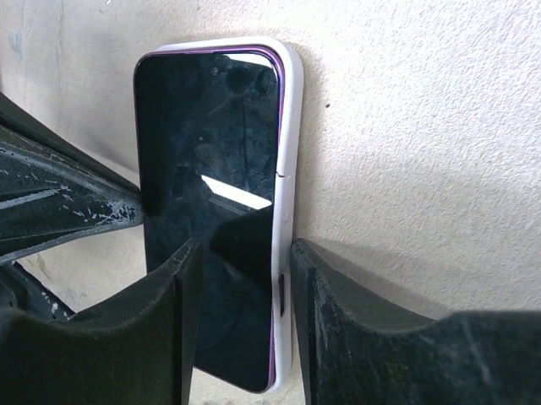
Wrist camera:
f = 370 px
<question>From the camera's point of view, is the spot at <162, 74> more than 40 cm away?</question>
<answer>no</answer>
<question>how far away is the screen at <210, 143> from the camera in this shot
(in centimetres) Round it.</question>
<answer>approximately 14 cm</answer>
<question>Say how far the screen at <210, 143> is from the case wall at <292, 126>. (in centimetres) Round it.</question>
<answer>approximately 3 cm</answer>
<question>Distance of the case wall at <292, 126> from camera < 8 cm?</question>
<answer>no</answer>
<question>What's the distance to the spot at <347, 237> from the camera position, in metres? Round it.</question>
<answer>approximately 0.14 m</answer>
